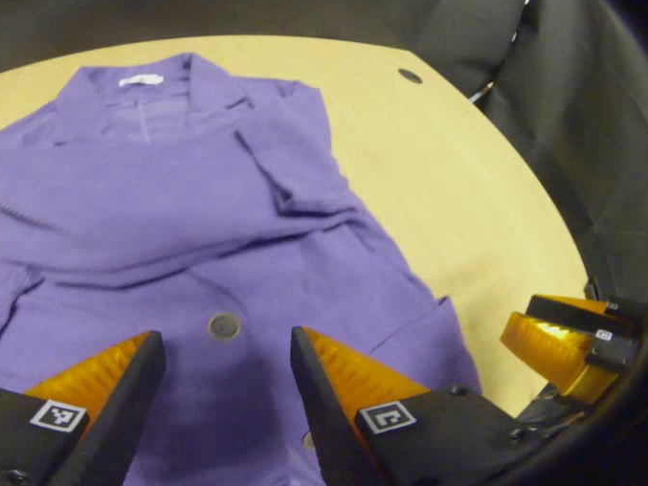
Between the purple garment at 193,242 and the spot at 279,276, the object deeper in the scene is the spot at 279,276.
Seen from the camera, the spot at 122,210 lies at a depth of 169 mm.
Seen from the camera, the spot at 472,201 lies at a depth of 379 mm.
Seen from the camera, the spot at 58,371 lies at a depth of 130 mm.
